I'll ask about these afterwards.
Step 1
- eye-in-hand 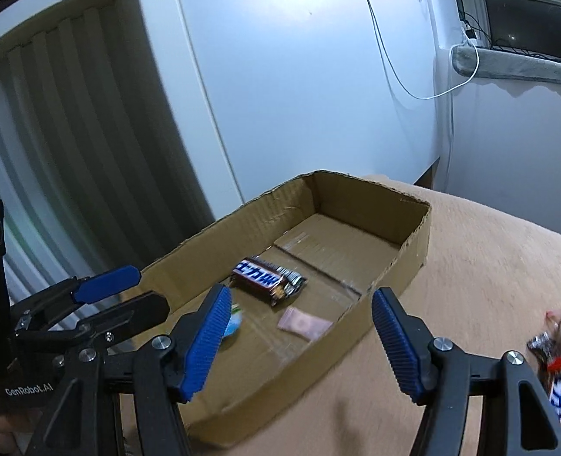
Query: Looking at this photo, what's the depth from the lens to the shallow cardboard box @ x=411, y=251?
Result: 18.5 cm.
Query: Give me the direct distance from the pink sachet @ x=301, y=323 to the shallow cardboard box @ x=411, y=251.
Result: That's roughly 10.7 cm.
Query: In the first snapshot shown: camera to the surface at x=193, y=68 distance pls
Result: The camera is 20.6 cm from the surface at x=193, y=68.
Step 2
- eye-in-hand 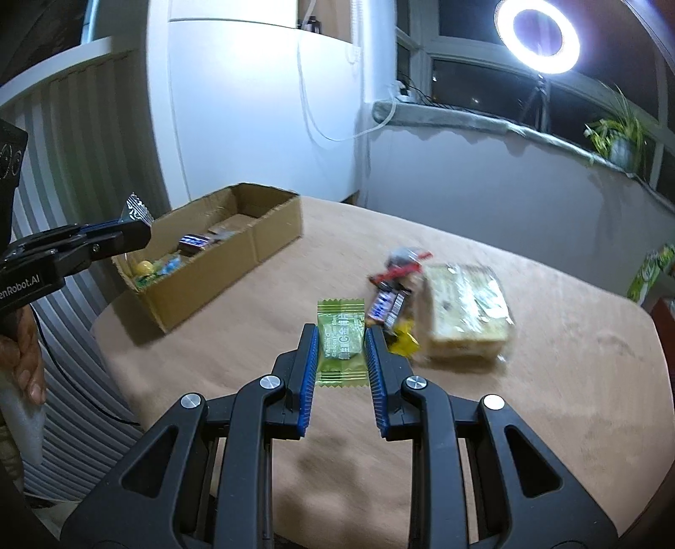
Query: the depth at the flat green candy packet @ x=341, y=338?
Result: Maybe 12.0 cm.
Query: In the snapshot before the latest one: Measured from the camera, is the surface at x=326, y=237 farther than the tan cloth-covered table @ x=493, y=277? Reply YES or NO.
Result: YES
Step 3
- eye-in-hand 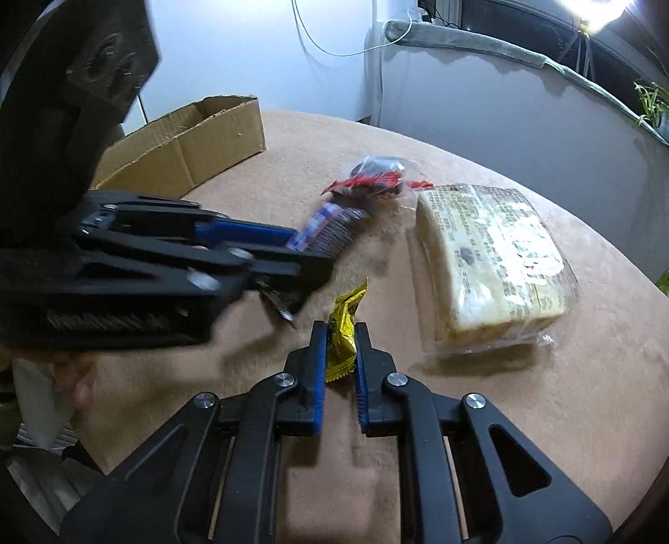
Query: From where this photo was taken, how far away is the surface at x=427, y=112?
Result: 58.8 cm or so.
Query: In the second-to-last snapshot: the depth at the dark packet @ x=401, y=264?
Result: The dark packet @ x=401, y=264 sits about 26.1 cm away.
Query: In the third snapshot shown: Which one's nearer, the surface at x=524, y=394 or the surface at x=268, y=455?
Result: The surface at x=268, y=455 is closer to the camera.
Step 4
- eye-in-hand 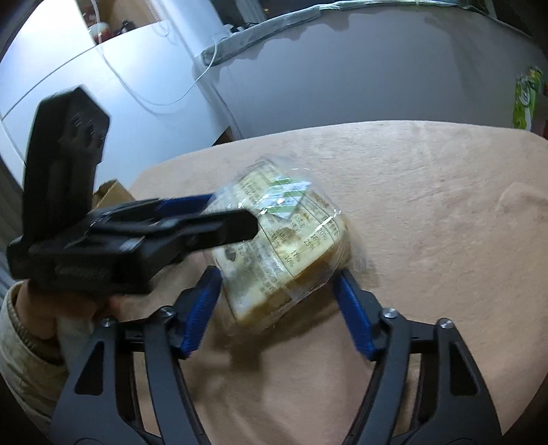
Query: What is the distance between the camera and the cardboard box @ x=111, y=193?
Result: 25.0 cm or so.
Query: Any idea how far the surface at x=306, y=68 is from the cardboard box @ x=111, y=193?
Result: Roughly 58.7 cm.
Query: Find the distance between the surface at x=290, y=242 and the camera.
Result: Maybe 10.6 cm.
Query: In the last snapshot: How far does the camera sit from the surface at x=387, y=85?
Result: 45.7 cm.
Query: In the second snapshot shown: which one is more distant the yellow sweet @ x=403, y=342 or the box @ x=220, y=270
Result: The box, by depth.
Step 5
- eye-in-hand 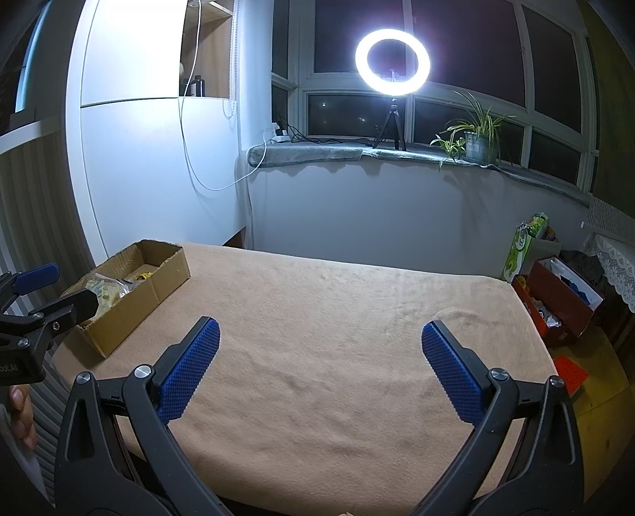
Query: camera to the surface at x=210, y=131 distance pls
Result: It's 66.2 cm away.
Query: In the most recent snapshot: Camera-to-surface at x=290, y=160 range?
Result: I'd say 82.8 cm.
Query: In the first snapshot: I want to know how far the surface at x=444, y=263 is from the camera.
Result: Estimated at 22.7 cm.
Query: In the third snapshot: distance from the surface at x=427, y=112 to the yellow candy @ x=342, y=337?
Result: It comes to 70.4 cm.
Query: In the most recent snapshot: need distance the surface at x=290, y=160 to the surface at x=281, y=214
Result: Looks like 21.3 cm.
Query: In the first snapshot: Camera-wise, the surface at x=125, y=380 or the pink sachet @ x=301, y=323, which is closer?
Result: The surface at x=125, y=380, by the look of it.
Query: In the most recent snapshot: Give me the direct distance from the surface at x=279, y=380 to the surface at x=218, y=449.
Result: Just about 11.3 cm.
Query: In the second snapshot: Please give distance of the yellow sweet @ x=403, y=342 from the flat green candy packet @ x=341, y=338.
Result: About 11.3 cm, straight-line.
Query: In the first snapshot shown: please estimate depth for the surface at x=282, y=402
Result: Roughly 15.1 cm from the viewpoint.
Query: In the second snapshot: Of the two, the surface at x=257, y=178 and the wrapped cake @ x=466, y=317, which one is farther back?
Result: The surface at x=257, y=178 is more distant.
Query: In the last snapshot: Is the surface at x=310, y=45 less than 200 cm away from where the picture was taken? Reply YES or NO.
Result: YES
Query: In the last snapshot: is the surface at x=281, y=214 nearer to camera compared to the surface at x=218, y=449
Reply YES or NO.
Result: NO
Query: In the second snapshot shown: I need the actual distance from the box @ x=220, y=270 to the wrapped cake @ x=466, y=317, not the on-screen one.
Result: Approximately 25.8 cm.
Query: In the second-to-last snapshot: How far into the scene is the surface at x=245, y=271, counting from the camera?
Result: Depth: 11.0 cm.
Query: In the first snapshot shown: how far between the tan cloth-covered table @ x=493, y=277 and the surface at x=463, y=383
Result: Estimated: 20.6 cm.
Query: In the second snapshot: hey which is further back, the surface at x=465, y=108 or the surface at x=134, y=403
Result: The surface at x=465, y=108, I'd say.
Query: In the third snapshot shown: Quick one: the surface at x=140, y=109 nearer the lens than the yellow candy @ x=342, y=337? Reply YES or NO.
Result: NO
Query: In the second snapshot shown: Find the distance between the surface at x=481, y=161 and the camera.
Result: Close to 63.0 cm.
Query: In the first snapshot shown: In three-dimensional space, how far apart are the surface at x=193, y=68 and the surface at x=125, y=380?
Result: Approximately 24.2 cm.
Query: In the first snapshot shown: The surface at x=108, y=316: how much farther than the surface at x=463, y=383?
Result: By about 5.8 cm.
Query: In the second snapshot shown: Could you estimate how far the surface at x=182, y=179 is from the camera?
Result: Roughly 34.5 cm.
